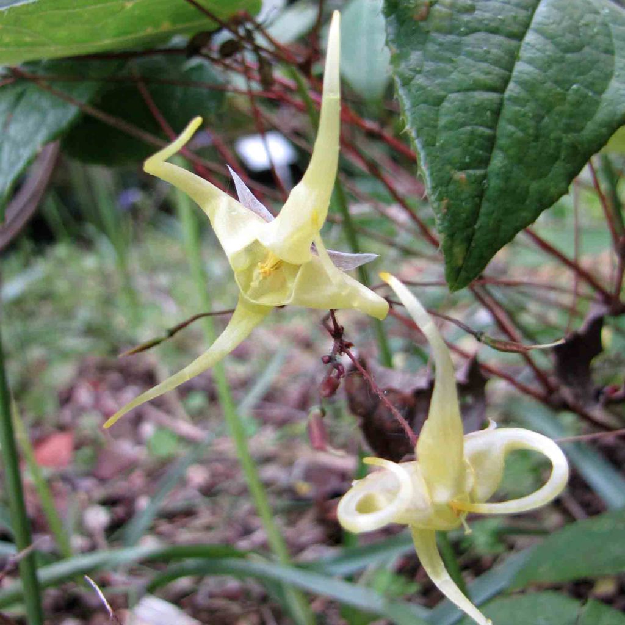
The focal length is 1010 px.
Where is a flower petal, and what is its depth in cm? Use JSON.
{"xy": [317, 173], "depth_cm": 9.1}
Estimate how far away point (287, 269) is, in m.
0.096
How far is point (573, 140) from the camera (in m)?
0.098
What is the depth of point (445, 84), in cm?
9.8
